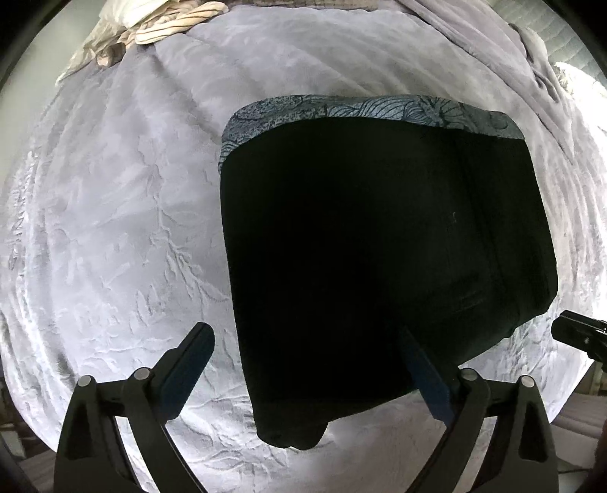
[request] Which one is more in the foreground, the spot at pixel [268, 116] or the spot at pixel [128, 287]?
[reply] the spot at pixel [268, 116]
[request] Camera distance of the spot at pixel [334, 402]?
[reply] roughly 0.102 m
[request] Tell me the distance between the camera and the spot at pixel [257, 72].
[reply] roughly 0.196 m
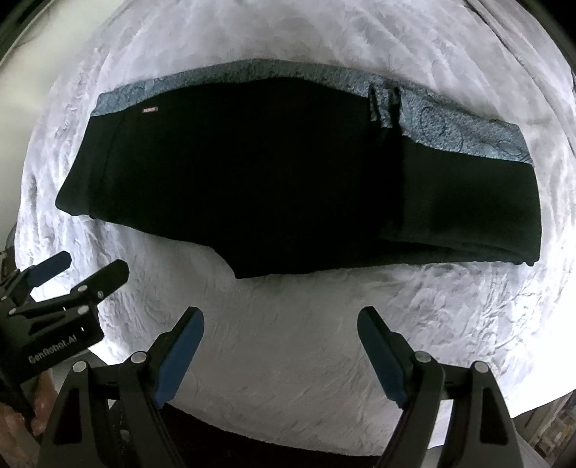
[request] Which one is more in the foreground, the spot at pixel [250, 75] or the spot at pixel [450, 324]?
[reply] the spot at pixel [450, 324]
[request] Camera distance of the spot at pixel [279, 98]?
[reply] roughly 0.190 m
[request] Tell me the distance between the camera and the spot at pixel [306, 427].
[reply] roughly 0.161 m
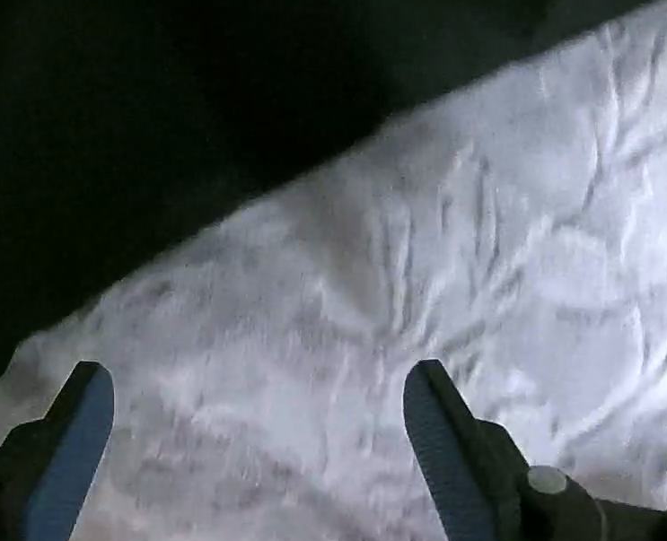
[request] Which one is more in the foreground, the spot at pixel [567, 187] or the spot at pixel [238, 216]?
[reply] the spot at pixel [567, 187]
[request] Camera distance of the spot at pixel [582, 527]?
[reply] roughly 0.069 m
[request] Tell me the distance between the camera and the spot at pixel [34, 29].
[reply] roughly 0.163 m
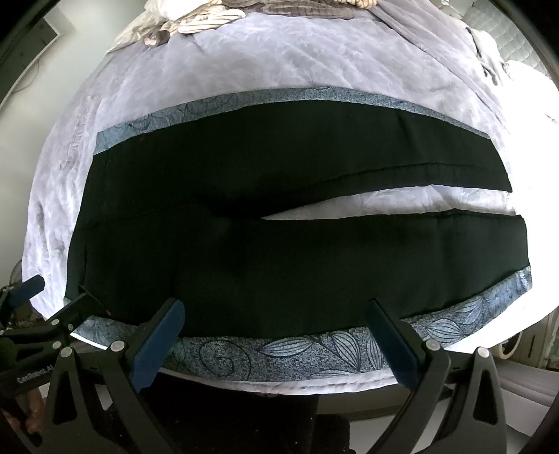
[request] Camera distance of the spot at pixel [265, 327]?
[reply] roughly 0.167 m
[request] Tell me the distance between the camera and the spot at pixel [445, 256].
[reply] roughly 0.179 m
